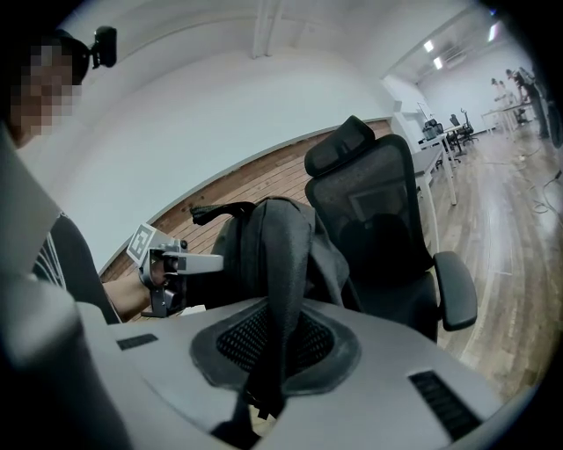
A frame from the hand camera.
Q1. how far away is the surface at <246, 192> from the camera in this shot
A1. Judging by eye, the surface at <246, 192> is 1.060 m from the camera.

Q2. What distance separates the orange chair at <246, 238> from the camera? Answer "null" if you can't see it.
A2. null

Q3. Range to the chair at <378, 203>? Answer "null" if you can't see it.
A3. From the lens, the chair at <378, 203> is about 0.477 m away.

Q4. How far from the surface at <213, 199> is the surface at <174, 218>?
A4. The surface at <174, 218> and the surface at <213, 199> are 0.362 m apart.

